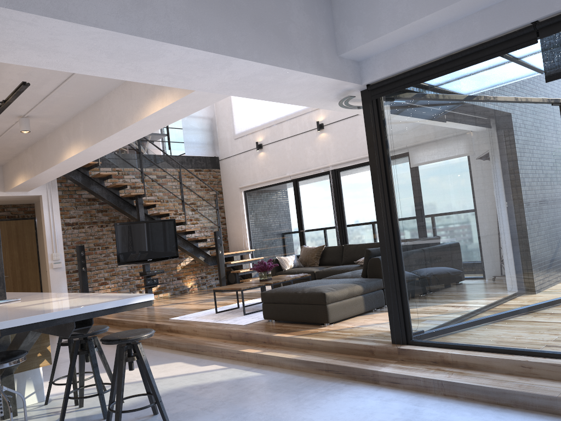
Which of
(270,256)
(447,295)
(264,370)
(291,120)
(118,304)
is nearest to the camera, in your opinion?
(118,304)

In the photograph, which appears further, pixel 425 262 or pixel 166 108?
pixel 166 108

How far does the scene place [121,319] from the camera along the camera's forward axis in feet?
23.8

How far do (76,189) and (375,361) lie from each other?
7.04 meters

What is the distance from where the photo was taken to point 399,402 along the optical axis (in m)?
3.14

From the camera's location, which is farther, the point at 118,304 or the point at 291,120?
the point at 291,120

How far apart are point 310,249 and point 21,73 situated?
17.6ft

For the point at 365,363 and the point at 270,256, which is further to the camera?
the point at 270,256

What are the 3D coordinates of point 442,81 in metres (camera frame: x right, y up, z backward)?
(1.16, 0.98, -3.48)

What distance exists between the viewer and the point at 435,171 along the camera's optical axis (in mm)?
3564

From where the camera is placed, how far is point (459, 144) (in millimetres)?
3416

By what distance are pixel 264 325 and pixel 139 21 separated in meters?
3.63

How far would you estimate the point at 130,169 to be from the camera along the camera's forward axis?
8681mm

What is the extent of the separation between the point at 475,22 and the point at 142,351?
305 cm

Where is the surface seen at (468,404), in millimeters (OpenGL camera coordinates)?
(1151, -1142, -2971)

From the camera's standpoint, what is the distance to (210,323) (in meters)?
5.95

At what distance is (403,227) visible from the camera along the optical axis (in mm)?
3784

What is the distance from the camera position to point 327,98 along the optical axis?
4049mm

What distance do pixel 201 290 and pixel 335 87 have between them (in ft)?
24.1

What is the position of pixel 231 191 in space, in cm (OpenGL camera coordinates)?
(-111, 60, -1101)

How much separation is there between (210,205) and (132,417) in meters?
6.55

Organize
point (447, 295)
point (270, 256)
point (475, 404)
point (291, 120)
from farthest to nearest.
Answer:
1. point (270, 256)
2. point (291, 120)
3. point (447, 295)
4. point (475, 404)

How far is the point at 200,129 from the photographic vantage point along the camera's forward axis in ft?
35.9
